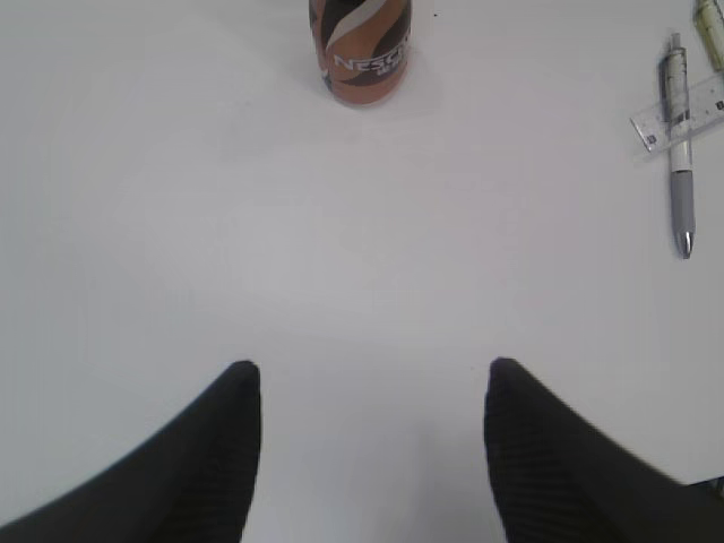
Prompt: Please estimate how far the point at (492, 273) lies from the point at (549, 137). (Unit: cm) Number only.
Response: 9.9

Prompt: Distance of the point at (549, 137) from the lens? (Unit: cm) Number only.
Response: 37.2

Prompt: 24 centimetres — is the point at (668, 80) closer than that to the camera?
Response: no

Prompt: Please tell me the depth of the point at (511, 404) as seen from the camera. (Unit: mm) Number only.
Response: 99

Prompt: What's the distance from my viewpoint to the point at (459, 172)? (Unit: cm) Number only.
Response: 37.0

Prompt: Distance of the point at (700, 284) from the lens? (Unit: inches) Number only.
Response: 14.0

